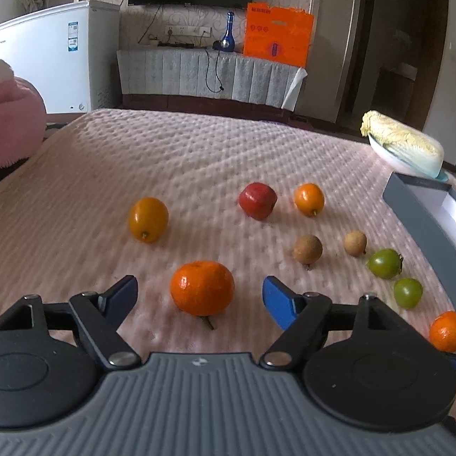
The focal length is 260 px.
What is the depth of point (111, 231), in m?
0.218
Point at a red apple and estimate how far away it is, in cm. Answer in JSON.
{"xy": [257, 200], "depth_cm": 23.5}
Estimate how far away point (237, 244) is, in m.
0.221
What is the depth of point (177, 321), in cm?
16.1
